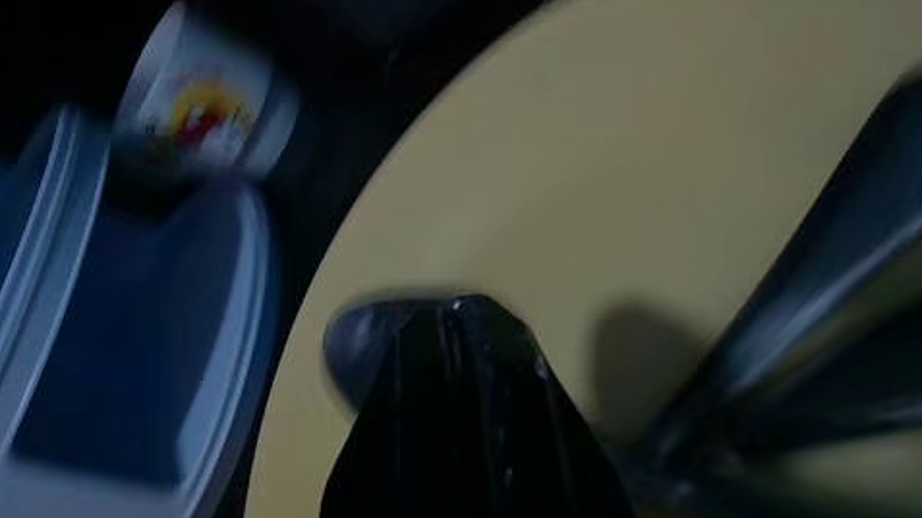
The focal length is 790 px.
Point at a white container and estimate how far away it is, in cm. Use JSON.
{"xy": [205, 109], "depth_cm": 43.7}
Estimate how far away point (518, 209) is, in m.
0.168
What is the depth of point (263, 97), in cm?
44.6
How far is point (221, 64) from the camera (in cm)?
43.3
